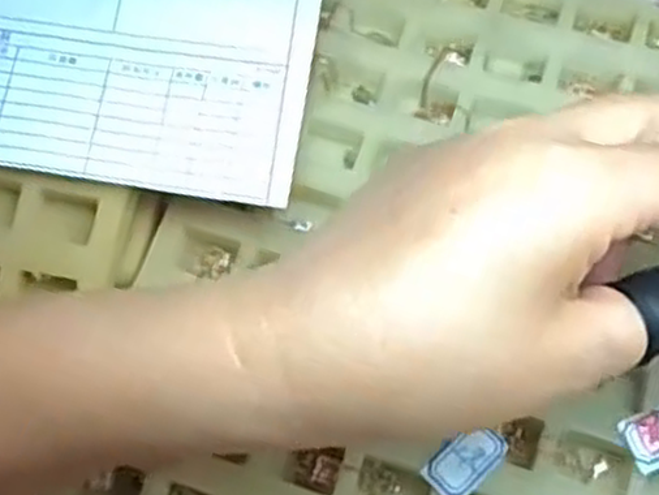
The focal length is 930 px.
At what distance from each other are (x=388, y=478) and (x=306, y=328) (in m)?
0.09

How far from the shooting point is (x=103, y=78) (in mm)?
294

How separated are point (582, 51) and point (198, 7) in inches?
5.32

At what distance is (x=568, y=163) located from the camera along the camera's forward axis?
20.7 cm

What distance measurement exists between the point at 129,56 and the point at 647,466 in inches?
7.88

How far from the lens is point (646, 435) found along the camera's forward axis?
272 mm

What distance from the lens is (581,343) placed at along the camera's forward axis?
8.26 inches

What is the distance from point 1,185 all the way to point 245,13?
9.7cm

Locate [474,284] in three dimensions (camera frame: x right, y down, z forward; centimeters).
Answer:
(3.1, 0.8, 20.0)

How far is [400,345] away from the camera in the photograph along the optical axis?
19.9 centimetres

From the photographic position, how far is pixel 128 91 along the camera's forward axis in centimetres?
29.3

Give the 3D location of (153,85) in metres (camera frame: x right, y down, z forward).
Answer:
(-0.057, -0.052, 0.295)

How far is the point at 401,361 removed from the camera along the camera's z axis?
0.655 feet

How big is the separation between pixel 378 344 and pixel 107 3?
169mm

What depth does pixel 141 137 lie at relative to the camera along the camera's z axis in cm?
28.7

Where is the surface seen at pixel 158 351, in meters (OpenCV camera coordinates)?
(-0.039, 0.024, 0.213)

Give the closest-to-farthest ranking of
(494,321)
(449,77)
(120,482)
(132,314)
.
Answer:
(494,321), (132,314), (120,482), (449,77)

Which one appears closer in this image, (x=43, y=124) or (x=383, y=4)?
(x=43, y=124)

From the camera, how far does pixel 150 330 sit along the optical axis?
21.7 cm

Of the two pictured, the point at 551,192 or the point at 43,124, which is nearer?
the point at 551,192

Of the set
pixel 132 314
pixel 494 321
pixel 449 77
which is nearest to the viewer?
pixel 494 321

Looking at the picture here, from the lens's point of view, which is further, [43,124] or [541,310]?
[43,124]
